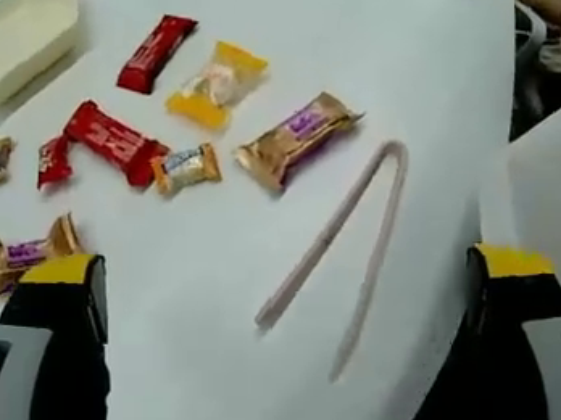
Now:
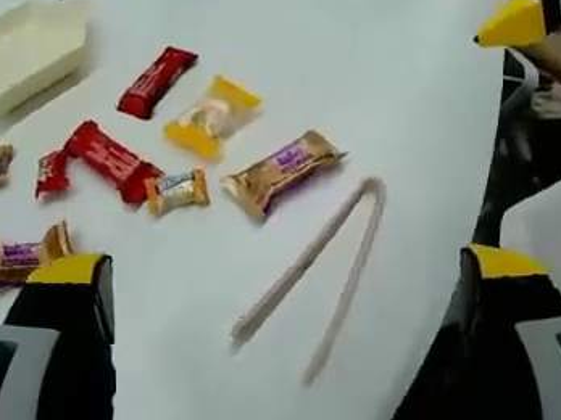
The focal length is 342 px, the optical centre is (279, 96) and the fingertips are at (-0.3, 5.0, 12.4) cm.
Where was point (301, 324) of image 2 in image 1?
[327, 305]
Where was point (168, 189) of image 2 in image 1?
[176, 166]
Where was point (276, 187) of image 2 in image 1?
[291, 156]
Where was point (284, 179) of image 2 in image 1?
[299, 147]
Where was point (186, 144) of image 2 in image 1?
[191, 115]
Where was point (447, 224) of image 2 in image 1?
[471, 188]
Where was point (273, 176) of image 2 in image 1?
[287, 144]
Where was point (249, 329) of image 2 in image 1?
[273, 314]
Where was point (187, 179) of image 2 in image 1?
[196, 154]
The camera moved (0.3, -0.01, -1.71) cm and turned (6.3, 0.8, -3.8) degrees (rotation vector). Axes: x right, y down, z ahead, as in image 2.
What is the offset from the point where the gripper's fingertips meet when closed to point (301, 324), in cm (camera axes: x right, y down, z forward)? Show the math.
Match in image 1: (327, 305)
Lens distortion: too large to triangulate
Depth ≈ 16.0 cm
Right of the camera ≈ 1.2 cm
Down from the camera ≈ 12.8 cm
From the fingertips = (right, down, depth) - fingertips = (1.2, 12.8, 16.0) - (-0.3, 5.0, 12.4) = (1.5, 7.8, 3.6) cm
Would the fingertips close on that exact spot? no
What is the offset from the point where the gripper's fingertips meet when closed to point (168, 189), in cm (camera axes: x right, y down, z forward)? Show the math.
Match in image 1: (176, 166)
Lens distortion: too large to triangulate
Depth ≈ 21.2 cm
Right of the camera ≈ -7.4 cm
Down from the camera ≈ 6.1 cm
From the fingertips = (right, down, depth) - fingertips = (-7.4, 6.1, 21.2) - (-0.3, 5.0, 12.4) = (-7.1, 1.1, 8.8) cm
Would the fingertips close on that exact spot? no
